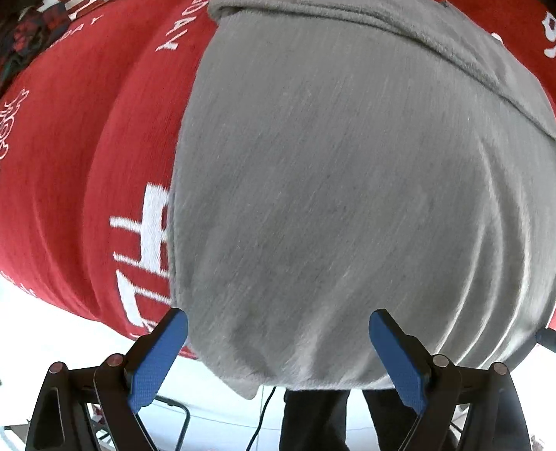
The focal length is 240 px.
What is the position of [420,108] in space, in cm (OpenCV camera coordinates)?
(9.6, -8.1, 12.8)

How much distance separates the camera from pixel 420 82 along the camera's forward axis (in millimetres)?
124

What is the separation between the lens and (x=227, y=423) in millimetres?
863

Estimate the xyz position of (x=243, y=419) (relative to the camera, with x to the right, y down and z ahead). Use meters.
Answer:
(-0.162, 0.910, 0.846)

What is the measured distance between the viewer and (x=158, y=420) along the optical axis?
0.859 m

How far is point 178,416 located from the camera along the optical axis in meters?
0.860

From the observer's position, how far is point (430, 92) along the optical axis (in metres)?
0.125

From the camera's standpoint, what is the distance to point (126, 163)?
15.0 centimetres

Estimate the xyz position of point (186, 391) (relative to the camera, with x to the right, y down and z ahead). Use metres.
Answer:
(-0.408, 0.728, 0.818)

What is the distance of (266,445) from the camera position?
2.916 feet

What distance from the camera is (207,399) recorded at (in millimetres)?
825

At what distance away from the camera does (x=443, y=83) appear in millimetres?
123
